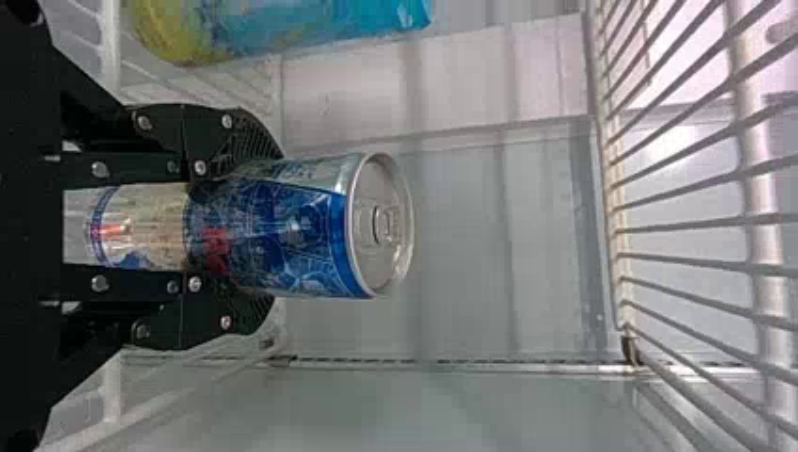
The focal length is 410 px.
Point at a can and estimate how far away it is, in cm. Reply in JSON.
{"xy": [298, 228], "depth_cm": 13.2}
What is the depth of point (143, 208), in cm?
14.4
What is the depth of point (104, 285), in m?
0.103
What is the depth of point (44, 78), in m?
0.086
